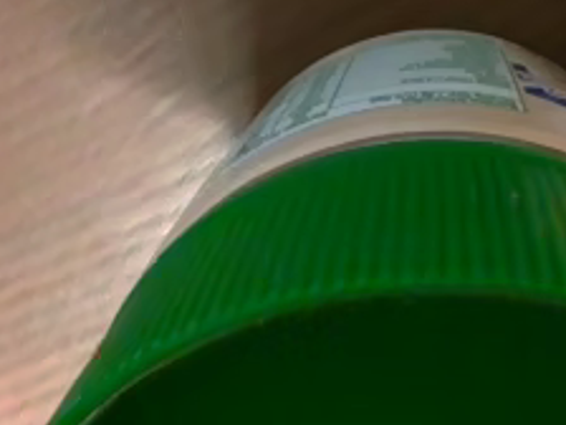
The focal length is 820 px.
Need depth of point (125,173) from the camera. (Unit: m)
Approx. 0.144 meters

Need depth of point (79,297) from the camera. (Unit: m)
Approx. 0.154 meters

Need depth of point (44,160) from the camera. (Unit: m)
Approx. 0.145 meters

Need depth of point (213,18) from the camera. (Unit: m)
Approx. 0.131 meters

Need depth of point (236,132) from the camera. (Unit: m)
Approx. 0.138 meters

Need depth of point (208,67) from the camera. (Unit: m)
Approx. 0.134 meters

